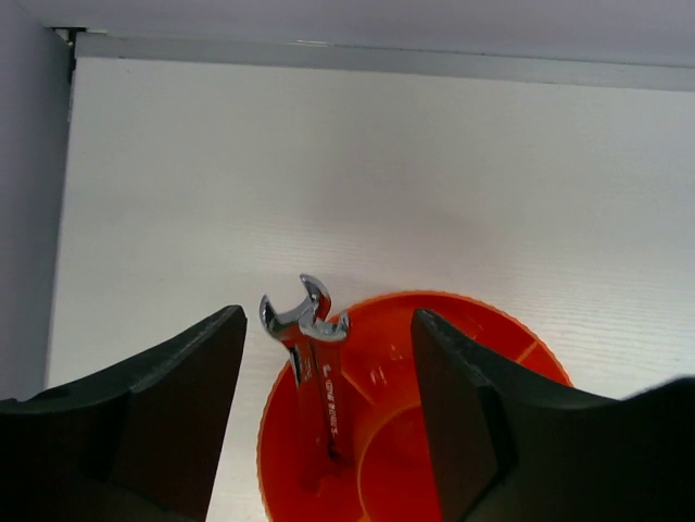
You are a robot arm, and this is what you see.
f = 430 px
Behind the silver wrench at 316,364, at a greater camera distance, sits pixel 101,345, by 10 cm.
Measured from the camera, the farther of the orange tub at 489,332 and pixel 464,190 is pixel 464,190.
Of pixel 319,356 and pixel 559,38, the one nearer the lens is pixel 319,356.
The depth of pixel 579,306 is 29 cm.
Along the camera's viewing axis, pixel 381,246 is 29 cm out.
